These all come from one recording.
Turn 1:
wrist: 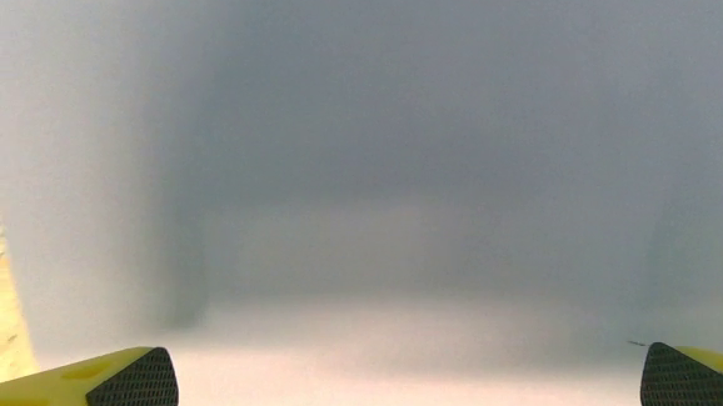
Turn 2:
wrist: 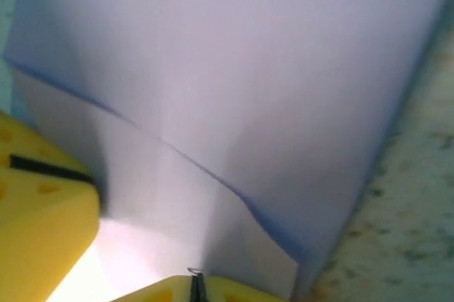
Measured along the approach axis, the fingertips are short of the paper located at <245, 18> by 0.7 centimetres.
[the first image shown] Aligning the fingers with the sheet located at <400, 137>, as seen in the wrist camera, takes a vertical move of 3.7 centimetres up.
